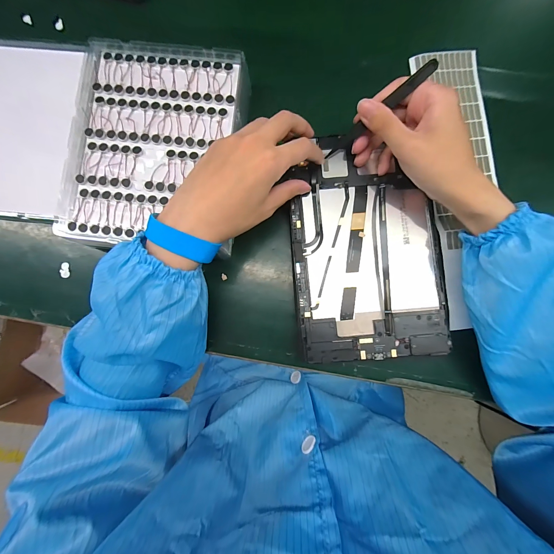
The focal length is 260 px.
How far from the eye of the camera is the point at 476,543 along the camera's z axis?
0.637 feet

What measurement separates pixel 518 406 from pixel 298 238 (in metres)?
0.270

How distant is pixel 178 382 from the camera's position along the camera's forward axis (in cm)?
32.0

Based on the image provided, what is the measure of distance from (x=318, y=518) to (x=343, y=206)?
0.282 meters

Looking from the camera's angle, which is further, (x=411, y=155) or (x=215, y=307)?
(x=215, y=307)

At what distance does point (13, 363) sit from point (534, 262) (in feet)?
3.448

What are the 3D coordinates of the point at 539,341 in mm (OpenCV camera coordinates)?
(227, 56, 229)

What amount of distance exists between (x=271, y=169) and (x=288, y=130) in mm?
50

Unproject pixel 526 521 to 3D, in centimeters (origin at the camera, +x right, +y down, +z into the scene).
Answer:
(22.6, 22.0, 23.8)

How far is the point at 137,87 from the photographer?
0.932 feet

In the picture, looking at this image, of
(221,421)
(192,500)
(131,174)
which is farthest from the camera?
(221,421)

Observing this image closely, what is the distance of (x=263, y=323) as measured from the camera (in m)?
0.297

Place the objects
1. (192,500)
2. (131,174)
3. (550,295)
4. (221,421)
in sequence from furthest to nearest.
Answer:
(221,421)
(131,174)
(192,500)
(550,295)

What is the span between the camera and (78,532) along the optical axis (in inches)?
7.42

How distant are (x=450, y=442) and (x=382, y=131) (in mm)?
1120

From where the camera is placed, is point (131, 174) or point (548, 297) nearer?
point (548, 297)

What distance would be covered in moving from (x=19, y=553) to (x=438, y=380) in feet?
1.215

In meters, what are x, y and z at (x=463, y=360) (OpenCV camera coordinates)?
(0.212, 0.094, 0.299)

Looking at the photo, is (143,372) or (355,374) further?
(355,374)

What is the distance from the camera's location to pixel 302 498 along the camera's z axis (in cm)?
23.6

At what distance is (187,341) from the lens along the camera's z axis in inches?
9.45

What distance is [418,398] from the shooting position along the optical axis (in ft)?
3.137

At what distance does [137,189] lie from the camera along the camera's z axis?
0.277m
